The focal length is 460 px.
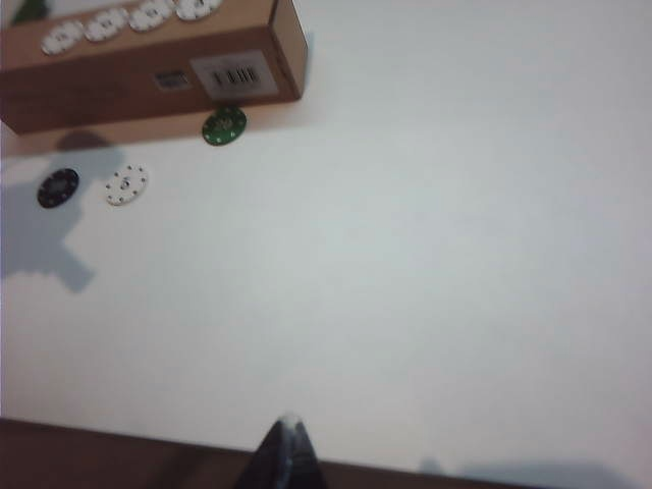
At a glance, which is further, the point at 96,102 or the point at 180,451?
the point at 96,102

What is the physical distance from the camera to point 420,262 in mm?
281

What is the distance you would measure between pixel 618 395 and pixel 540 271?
0.072 metres

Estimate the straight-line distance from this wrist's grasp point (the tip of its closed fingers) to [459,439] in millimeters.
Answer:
163

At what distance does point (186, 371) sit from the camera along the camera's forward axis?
0.284m

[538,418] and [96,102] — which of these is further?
[96,102]

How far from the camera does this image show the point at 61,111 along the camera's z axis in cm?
41.8

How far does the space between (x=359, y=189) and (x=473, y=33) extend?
163mm

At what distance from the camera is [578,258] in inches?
10.18

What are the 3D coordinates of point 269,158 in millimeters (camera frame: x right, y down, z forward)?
(-48, -65, 354)

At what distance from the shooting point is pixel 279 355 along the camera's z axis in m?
0.274

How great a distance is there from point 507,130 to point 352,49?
0.506 ft

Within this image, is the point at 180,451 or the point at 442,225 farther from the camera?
the point at 442,225

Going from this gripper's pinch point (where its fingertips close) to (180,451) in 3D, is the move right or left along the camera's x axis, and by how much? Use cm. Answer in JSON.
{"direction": "left", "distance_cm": 7.5}

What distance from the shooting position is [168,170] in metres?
0.375

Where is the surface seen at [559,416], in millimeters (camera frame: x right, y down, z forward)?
(109, 83, 223)

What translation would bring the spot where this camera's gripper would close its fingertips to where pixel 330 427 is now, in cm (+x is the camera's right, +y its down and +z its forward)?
(0.8, 6.1, 15.1)

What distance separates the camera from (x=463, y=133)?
320 millimetres

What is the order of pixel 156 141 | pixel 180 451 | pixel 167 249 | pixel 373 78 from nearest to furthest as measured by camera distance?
pixel 180 451 < pixel 167 249 < pixel 373 78 < pixel 156 141

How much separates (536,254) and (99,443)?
27.7cm

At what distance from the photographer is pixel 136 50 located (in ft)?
1.153

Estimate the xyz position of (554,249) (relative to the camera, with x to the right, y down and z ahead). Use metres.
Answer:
(0.127, 0.003, 0.264)

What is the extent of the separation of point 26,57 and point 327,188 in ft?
0.923

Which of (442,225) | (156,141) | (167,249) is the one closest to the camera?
(442,225)

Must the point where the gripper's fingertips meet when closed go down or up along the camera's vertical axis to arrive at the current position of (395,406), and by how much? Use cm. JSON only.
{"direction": "down", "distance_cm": 4.9}

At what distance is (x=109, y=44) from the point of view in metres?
0.360

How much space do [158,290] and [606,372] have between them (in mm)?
271
